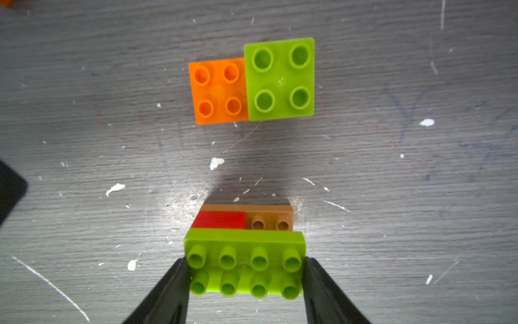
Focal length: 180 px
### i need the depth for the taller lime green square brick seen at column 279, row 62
77 millimeters

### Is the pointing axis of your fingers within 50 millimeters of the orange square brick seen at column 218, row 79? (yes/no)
no

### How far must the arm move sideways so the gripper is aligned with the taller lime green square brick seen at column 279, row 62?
right by 11 millimeters

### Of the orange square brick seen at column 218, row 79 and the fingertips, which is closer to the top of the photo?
the orange square brick seen at column 218, row 79

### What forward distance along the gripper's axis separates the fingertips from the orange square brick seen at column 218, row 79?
44 millimeters

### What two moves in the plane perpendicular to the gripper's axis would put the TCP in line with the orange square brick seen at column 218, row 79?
left by 19 millimeters, up by 82 millimeters

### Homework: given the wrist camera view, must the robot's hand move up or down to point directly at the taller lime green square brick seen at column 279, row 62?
up

